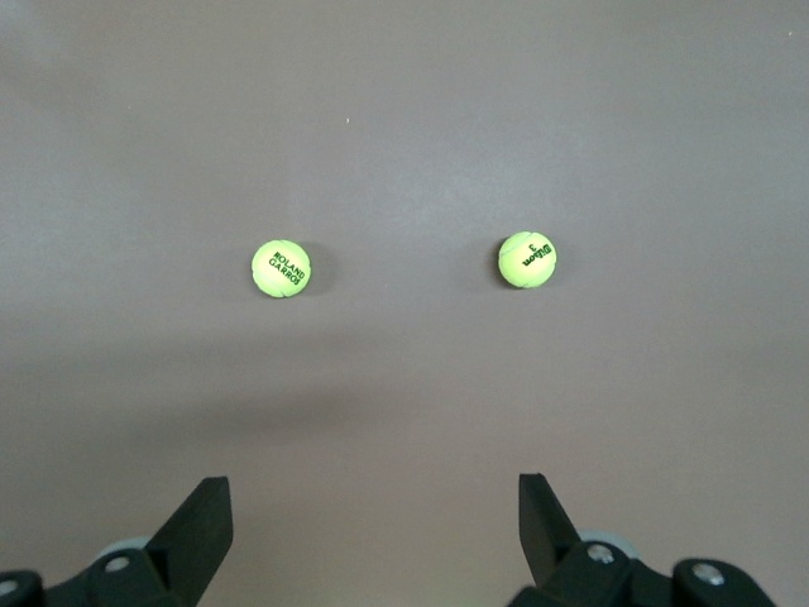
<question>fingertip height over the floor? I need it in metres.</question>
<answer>0.468m.</answer>
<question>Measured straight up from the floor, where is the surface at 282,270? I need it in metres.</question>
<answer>0.060m.</answer>
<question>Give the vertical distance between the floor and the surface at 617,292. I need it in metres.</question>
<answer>0.000m.</answer>
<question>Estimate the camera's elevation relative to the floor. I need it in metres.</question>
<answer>0.625m.</answer>
